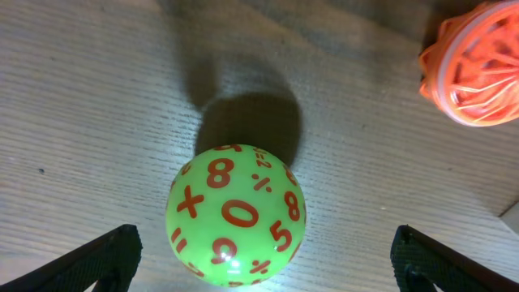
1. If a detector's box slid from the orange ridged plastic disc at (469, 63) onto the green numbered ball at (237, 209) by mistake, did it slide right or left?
Left
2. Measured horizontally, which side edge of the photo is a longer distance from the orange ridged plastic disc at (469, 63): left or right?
Left
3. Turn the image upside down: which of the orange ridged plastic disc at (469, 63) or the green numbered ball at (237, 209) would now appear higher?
The green numbered ball
